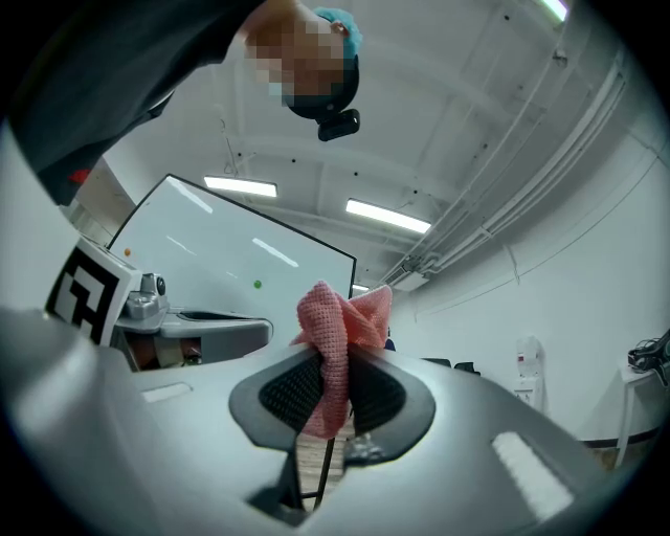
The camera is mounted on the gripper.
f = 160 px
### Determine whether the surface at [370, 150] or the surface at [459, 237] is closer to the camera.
The surface at [370, 150] is nearer.

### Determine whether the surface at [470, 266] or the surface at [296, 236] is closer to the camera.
The surface at [296, 236] is nearer.

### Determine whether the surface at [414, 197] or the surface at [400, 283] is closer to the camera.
The surface at [414, 197] is nearer.

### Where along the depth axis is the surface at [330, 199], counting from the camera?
Maybe 2.93 meters.

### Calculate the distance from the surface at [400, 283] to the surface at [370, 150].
That's roughly 2.86 meters.

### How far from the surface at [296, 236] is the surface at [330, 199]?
Around 2.39 meters.

